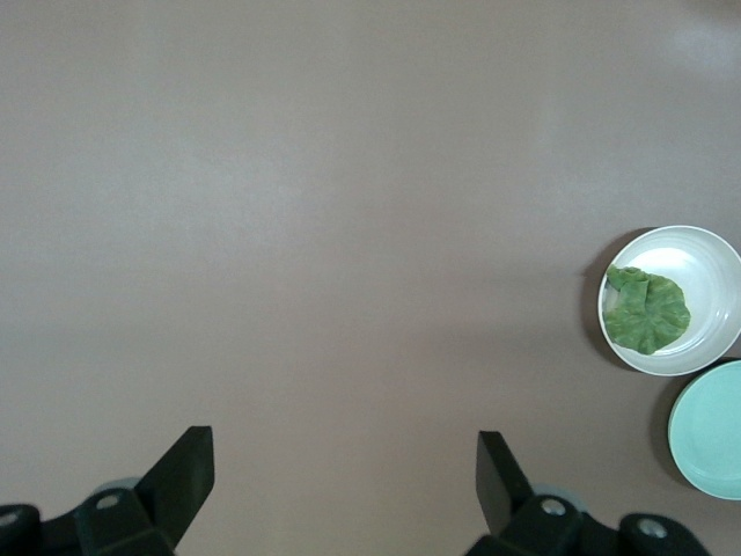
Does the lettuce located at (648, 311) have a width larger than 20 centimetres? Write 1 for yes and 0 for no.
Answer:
0
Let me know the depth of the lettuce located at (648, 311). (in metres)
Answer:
The depth is 0.585 metres.
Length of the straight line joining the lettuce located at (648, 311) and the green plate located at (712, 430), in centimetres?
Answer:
Roughly 20.4 centimetres.
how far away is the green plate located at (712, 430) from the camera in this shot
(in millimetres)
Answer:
It's about 618 millimetres away.
